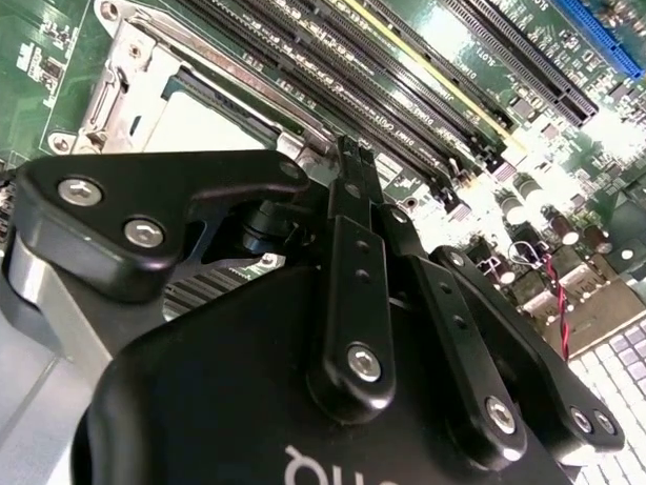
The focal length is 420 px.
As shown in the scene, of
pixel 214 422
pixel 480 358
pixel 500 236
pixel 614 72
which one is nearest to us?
pixel 214 422

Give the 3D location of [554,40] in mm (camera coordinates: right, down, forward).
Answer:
(77, -67, 137)

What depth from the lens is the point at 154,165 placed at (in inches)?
3.54

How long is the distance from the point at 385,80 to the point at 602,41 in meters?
0.067

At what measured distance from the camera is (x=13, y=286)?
79 millimetres

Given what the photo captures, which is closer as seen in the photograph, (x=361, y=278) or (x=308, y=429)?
(x=308, y=429)

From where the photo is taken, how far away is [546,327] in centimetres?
18.9

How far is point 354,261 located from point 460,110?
8.8 cm

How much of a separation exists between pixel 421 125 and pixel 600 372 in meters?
0.118

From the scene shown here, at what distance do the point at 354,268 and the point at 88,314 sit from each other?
0.051 metres

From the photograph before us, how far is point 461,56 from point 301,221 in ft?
0.264

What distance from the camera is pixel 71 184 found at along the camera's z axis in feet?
0.242

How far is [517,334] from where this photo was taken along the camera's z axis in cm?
10.7

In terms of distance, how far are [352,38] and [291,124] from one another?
3.6 centimetres

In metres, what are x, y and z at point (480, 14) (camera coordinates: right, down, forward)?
(0.049, -0.071, 0.129)

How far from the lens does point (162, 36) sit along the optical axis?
135 millimetres

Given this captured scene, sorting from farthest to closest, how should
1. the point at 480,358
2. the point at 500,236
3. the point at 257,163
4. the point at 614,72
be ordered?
the point at 500,236
the point at 614,72
the point at 257,163
the point at 480,358

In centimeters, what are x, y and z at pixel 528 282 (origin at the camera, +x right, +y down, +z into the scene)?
(9.4, 1.8, 19.1)

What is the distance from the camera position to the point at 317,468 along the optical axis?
0.058 meters

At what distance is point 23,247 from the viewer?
0.072m

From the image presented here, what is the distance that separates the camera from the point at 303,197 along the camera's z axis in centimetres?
12.2

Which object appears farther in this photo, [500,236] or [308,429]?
[500,236]
